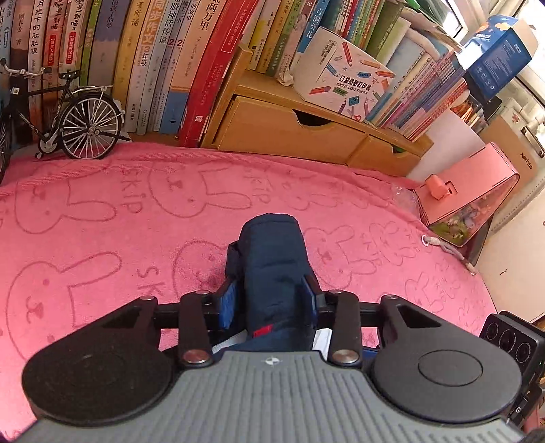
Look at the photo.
depth of the model bicycle near [67, 115] (cm):
15
measured depth of the spot at [346, 217] (cm):
35
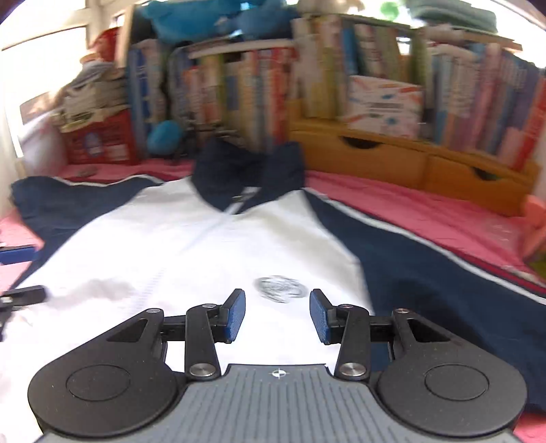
depth of the spot at [307, 55] (cm):
37
measured depth of the round chest badge near [280, 289] (cm):
22
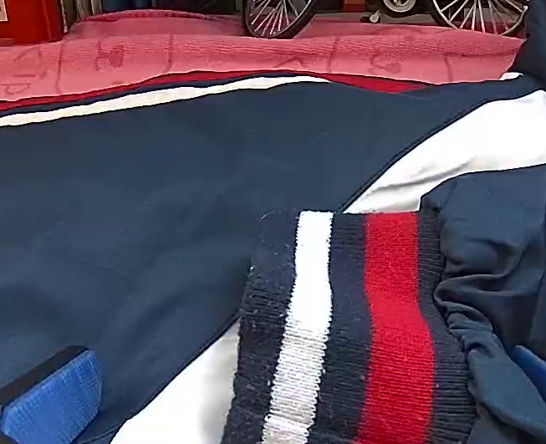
depth of the striped cuff near [354, 349] (cm):
12
measured depth of the spot at [53, 135] (cm):
22
